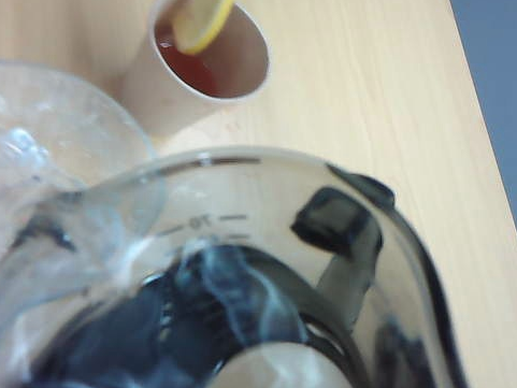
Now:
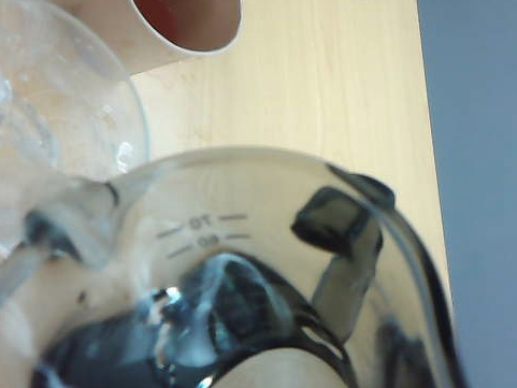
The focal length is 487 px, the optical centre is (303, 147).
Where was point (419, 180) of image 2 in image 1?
[486, 196]
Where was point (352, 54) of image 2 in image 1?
[393, 79]
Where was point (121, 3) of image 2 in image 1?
[156, 66]
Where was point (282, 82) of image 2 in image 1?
[325, 117]
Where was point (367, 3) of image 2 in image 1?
[402, 28]
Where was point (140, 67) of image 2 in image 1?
[184, 122]
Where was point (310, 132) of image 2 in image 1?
[360, 162]
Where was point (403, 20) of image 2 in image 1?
[443, 38]
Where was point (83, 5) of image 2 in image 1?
[127, 75]
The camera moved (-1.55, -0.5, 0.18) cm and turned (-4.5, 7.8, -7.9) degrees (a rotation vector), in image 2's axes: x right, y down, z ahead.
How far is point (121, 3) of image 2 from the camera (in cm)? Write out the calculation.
Match in image 1: (156, 66)
Lens distortion: small
Without the rotation = (156, 66) rotated by (4.5, -7.8, 7.9) degrees = (93, -5)
Shift in x = 93 - 121 = -28 px
Pixels from centre = 93 - 303 = -210 px
Depth = (focal length · move right - pixels from centre · move ahead) / shift = (487 · (-1.55) - (-210) · 0.18) / (-28) = (-754.85 - (-37.8)) / (-28) = -717.05 / (-28) = 25.6 cm
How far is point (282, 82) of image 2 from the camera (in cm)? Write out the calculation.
Match in image 1: (325, 117)
Lens distortion: small
Without the rotation = (325, 117) rotated by (4.5, -7.8, 7.9) degrees = (265, 77)
Shift in x = 265 - 282 = -17 px
Pixels from centre = 265 - 303 = -38 px
Depth = (focal length · move right - pixels from centre · move ahead) / shift = (487 · (-1.55) - (-38) · 0.18) / (-17) = (-754.85 - (-6.84)) / (-17) = -748.01 / (-17) = 44.0 cm
